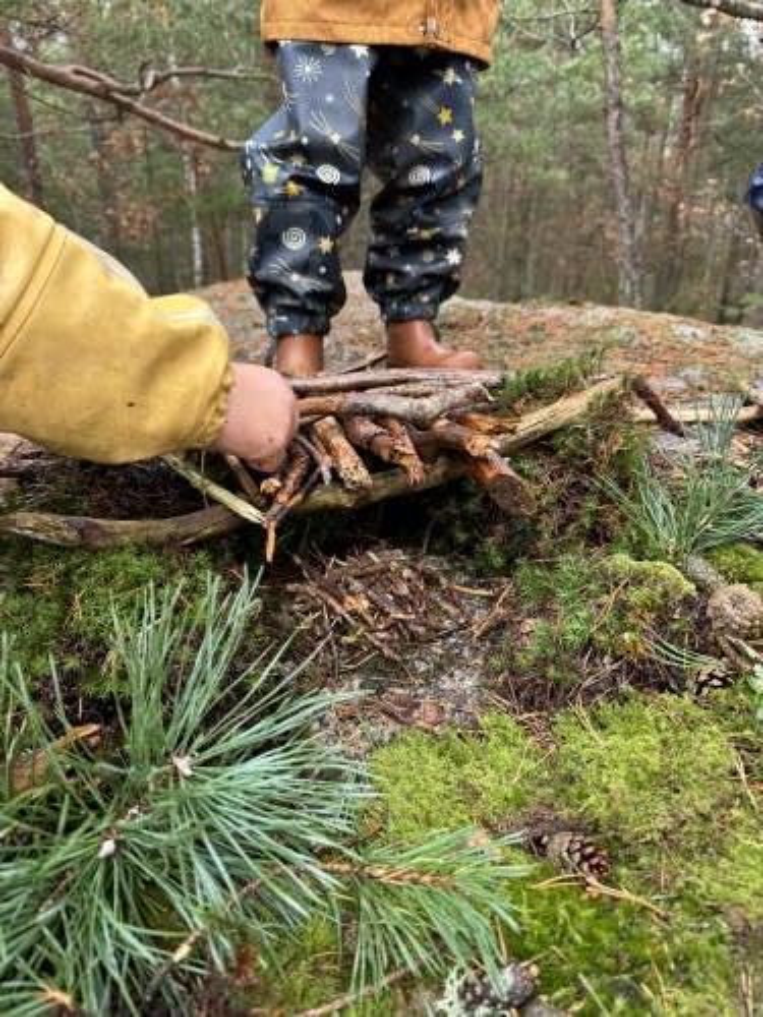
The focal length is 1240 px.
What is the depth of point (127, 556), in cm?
97.4
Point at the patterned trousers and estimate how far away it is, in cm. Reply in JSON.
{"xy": [332, 163], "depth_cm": 132.4}
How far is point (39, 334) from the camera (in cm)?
85.4
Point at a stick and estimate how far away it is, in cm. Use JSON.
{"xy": [395, 379], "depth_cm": 111.5}
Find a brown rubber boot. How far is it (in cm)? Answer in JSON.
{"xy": [424, 348], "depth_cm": 145.8}
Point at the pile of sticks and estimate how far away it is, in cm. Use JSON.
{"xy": [389, 438], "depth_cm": 104.0}
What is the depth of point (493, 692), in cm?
98.2
